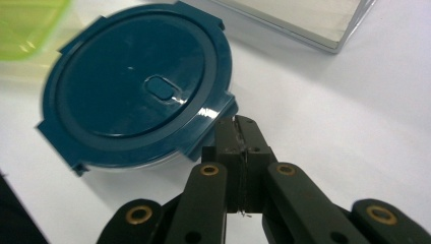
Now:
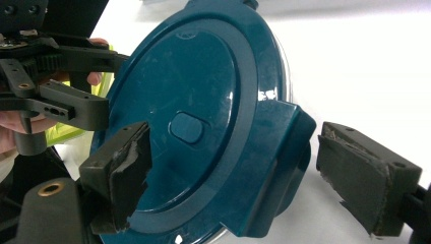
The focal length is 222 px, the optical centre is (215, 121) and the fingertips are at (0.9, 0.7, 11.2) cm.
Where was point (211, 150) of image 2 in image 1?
[177, 106]
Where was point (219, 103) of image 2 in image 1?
[188, 80]
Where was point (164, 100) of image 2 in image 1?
[142, 63]
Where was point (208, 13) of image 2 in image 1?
[191, 18]
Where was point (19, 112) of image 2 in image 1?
out of view
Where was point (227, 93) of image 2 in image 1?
[195, 76]
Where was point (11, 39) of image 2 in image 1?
out of view
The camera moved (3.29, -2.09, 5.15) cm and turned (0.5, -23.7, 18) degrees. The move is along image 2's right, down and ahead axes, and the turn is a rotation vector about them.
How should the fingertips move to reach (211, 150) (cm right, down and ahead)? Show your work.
Match in image 1: (177, 106)
Lens distortion: small
With the camera's turn undone = (177, 106) rotated by (-0.5, 23.7, -18) degrees = (266, 106)
Shift in x = 266 - 211 = 55 px
Pixels from centre = 266 - 215 = 51 px
Depth = (focal length × move right - pixels from centre × move ahead) / shift = (222 × 3.29 - 51 × 5.15) / 55 = (730.38 - 262.65) / 55 = 467.73 / 55 = 8.5 cm
Right of the camera = (x - centre x) × depth / focal length = (211 - 215) × 8.5 / 222 = -0.2 cm
Down from the camera = (y - centre y) × depth / focal length = (150 - 121) × 8.5 / 222 = 1.1 cm
From the fingertips = (right, down, depth) - fingertips = (-0.2, 1.1, 8.5) - (0.9, 0.7, 11.2) = (-1.1, 0.4, -2.7) cm
Would the fingertips close on that exact spot? maybe
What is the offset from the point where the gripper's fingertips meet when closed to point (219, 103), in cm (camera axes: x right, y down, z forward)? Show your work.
Match in image 1: (188, 80)
Lens distortion: small
With the camera's turn undone = (188, 80) rotated by (-0.5, 23.7, -18) degrees = (269, 77)
Shift in x = 269 - 219 = 50 px
Pixels from centre = 269 - 215 = 54 px
Depth = (focal length × move right - pixels from centre × move ahead) / shift = (222 × 3.29 - 54 × 5.15) / 50 = (730.38 - 278.1) / 50 = 452.28 / 50 = 9.0 cm
Right of the camera = (x - centre x) × depth / focal length = (219 - 215) × 9.0 / 222 = 0.2 cm
Down from the camera = (y - centre y) × depth / focal length = (103 - 121) × 9.0 / 222 = -0.7 cm
From the fingertips = (right, down, depth) - fingertips = (0.2, -0.7, 9.0) - (0.9, 0.7, 11.2) = (-0.7, -1.4, -2.2) cm
Would the fingertips close on that exact spot? no
